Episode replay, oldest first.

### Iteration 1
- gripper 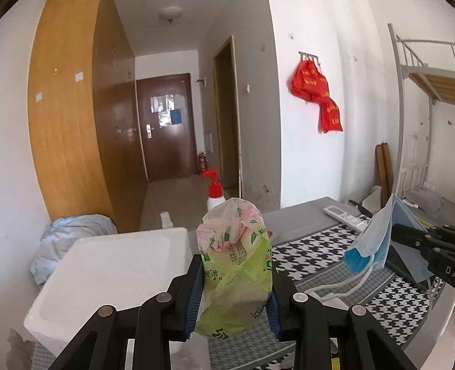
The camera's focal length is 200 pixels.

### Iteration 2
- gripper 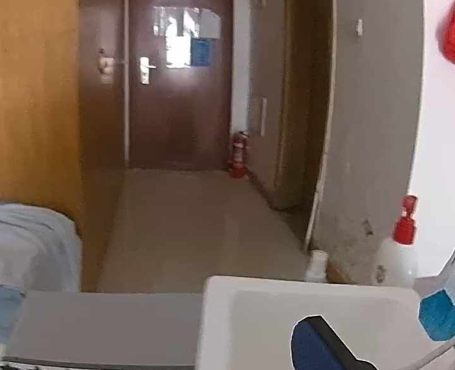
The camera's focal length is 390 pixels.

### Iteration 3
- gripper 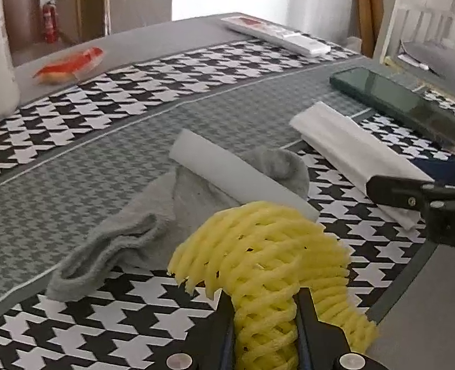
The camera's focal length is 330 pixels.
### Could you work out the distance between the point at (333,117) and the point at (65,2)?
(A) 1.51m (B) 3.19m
B

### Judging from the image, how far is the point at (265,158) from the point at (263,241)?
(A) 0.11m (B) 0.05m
A

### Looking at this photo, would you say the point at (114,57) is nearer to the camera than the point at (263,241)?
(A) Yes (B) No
B

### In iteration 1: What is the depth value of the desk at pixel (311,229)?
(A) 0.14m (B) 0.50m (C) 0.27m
B

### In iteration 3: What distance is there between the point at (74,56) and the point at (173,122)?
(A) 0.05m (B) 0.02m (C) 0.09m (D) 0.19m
D

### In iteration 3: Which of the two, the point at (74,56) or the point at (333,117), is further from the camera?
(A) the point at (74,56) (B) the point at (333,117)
A

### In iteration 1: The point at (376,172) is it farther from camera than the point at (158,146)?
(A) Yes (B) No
B

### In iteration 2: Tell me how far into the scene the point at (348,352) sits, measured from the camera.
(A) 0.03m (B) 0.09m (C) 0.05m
B

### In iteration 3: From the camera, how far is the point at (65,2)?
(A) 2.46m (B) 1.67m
A

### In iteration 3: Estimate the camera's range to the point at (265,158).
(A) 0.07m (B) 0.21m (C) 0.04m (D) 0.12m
B

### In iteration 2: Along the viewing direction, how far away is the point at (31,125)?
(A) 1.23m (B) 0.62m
A

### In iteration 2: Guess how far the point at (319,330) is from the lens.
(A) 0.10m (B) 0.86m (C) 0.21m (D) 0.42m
A

